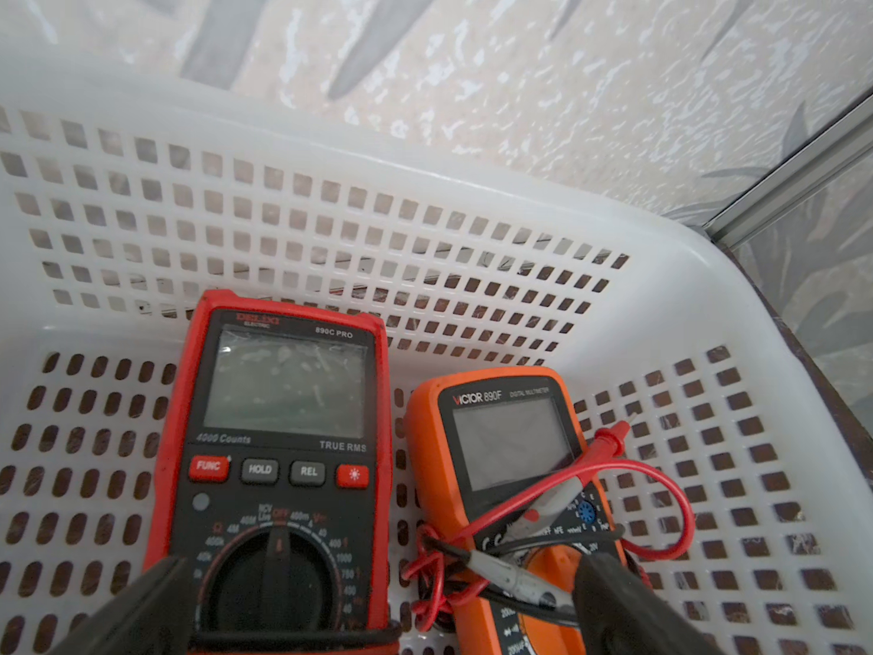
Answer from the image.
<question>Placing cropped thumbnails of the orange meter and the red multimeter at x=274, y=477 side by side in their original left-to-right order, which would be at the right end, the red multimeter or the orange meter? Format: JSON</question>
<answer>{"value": "the orange meter"}</answer>
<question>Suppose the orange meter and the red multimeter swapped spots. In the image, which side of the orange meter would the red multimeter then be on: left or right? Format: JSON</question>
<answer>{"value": "right"}</answer>
